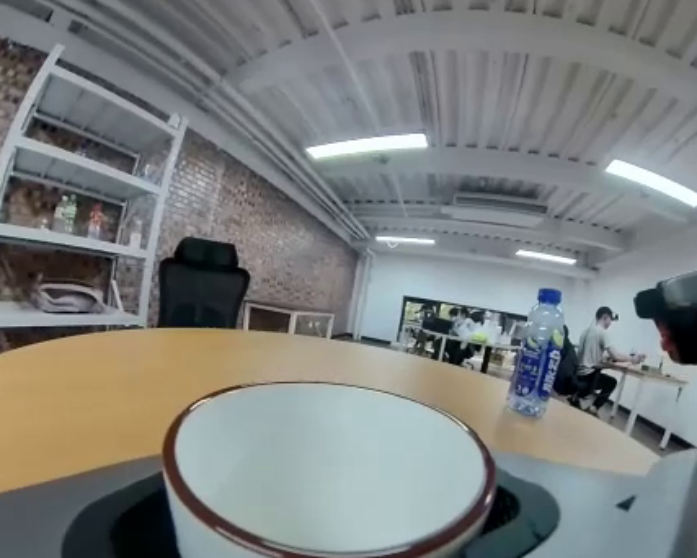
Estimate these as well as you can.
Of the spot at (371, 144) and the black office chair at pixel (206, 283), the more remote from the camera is the spot at (371, 144).
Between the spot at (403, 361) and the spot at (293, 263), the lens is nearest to the spot at (403, 361).
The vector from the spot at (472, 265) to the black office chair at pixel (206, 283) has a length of 5.23 m.
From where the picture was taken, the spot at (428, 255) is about 5.40 m away.
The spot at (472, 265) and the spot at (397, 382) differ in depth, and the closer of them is the spot at (397, 382).
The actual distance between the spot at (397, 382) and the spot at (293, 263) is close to 3.54 m.
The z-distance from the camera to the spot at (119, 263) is 1.45 m.
